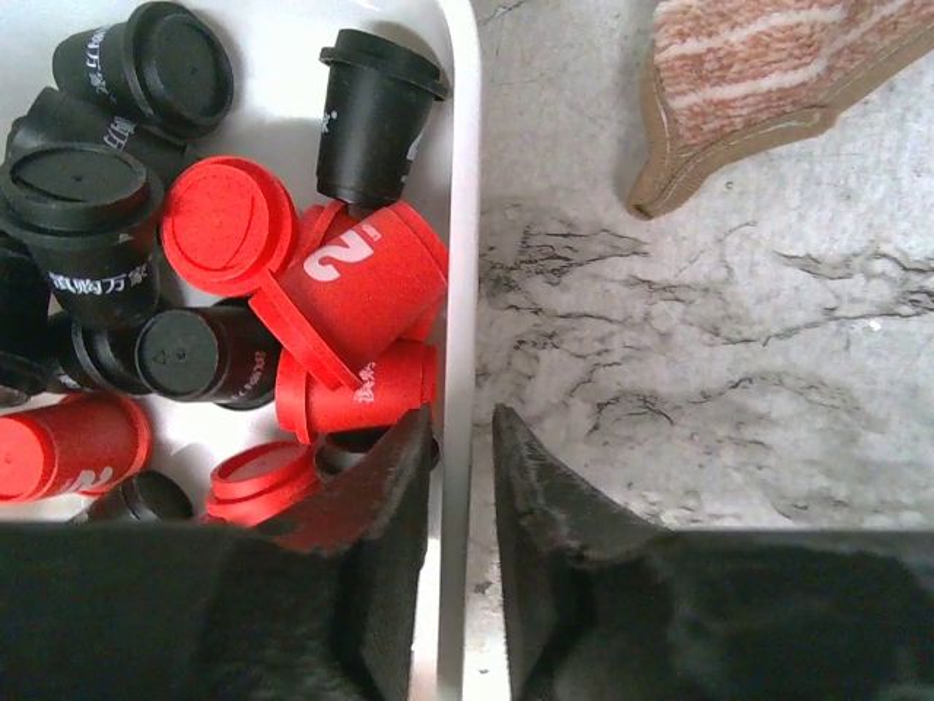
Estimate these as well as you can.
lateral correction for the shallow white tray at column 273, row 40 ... 6 cm to the left
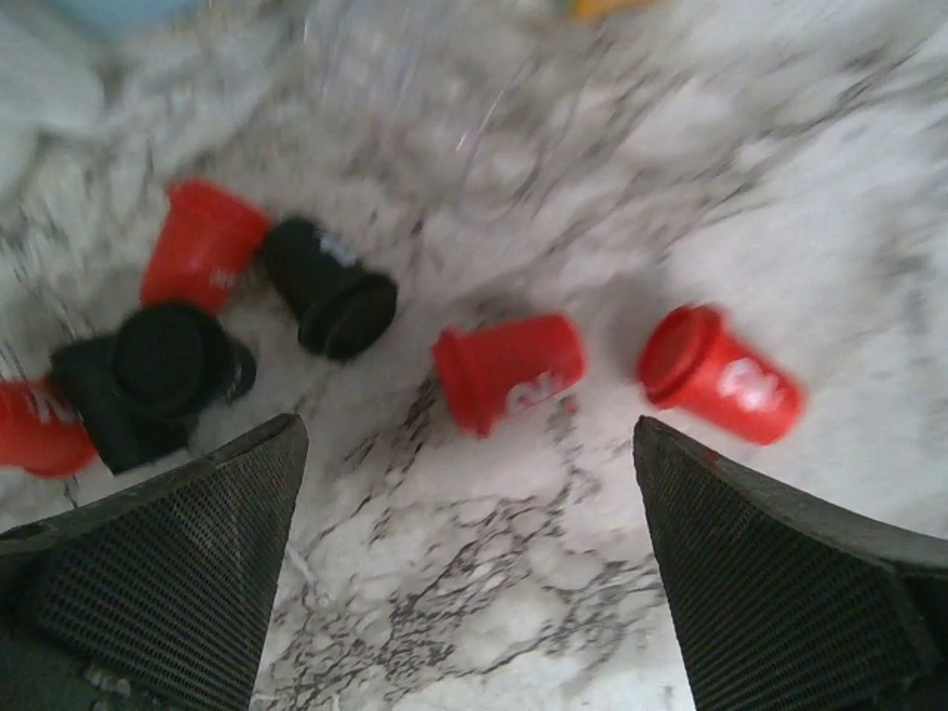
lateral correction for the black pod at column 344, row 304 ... 3 cm to the left
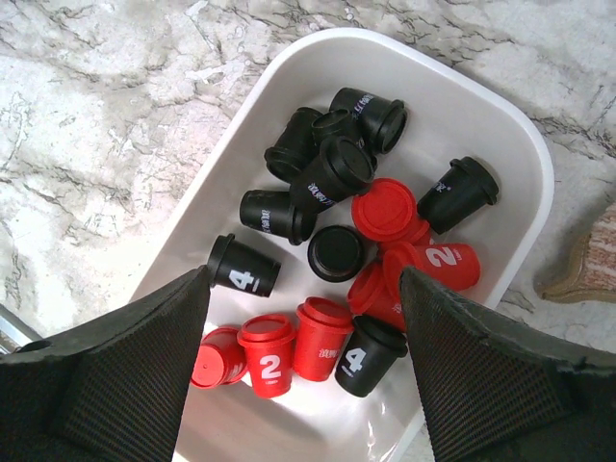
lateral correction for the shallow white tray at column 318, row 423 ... 1 cm to the right
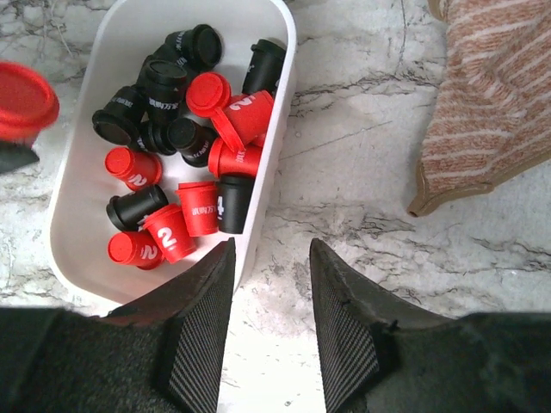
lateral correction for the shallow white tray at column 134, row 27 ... 11 cm to the left
